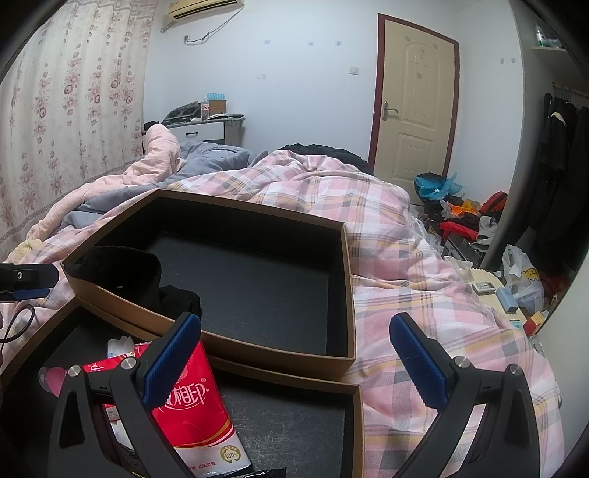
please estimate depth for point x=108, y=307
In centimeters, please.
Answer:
~16 centimetres
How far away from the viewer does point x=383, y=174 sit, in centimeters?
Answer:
~202 centimetres
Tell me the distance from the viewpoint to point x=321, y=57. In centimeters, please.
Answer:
~143 centimetres
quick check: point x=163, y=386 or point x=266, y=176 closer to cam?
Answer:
point x=163, y=386
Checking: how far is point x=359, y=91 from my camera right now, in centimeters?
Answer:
~159 centimetres
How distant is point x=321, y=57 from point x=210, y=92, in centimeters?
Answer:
~101 centimetres
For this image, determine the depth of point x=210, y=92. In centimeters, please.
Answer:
~149 centimetres
